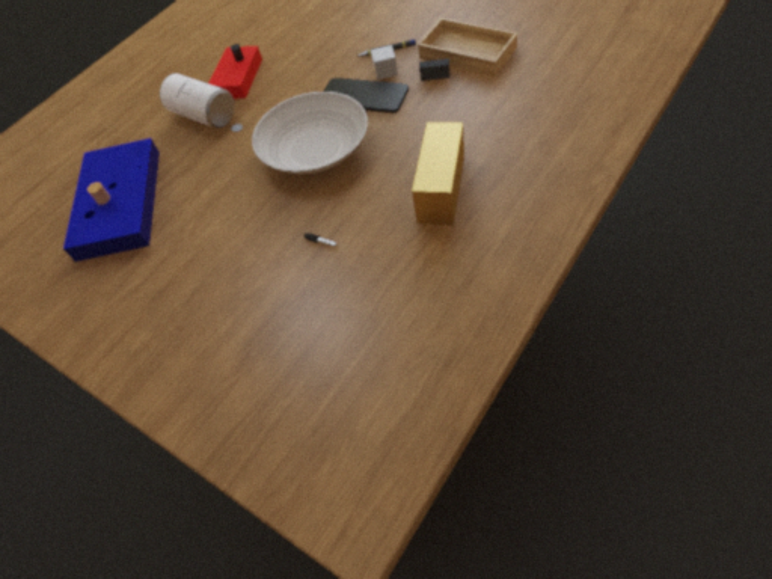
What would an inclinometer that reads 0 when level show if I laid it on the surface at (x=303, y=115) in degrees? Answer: 41 degrees
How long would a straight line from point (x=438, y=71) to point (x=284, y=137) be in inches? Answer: 11.3 in
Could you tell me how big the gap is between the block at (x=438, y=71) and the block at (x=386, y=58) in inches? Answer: 1.6 in
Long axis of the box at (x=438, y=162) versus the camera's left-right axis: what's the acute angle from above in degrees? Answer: 79 degrees
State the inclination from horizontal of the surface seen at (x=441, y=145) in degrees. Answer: 0 degrees
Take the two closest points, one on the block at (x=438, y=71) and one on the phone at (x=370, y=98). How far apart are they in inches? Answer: 1.0 in
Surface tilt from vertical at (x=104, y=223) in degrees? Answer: 90 degrees
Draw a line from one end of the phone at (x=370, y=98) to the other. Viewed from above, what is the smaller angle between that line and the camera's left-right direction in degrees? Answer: 19 degrees
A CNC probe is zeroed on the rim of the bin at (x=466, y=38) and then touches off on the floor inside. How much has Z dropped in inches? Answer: 1.0 in
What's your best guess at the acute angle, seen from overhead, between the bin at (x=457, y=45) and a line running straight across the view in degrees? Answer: 32 degrees
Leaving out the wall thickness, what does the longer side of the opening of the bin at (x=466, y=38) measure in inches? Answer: 5.7 in
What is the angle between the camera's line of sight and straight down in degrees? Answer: 36 degrees
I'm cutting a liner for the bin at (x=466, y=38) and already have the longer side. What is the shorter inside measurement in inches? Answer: 3.1 in
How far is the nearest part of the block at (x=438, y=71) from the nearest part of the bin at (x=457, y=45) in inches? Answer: 0.6 in
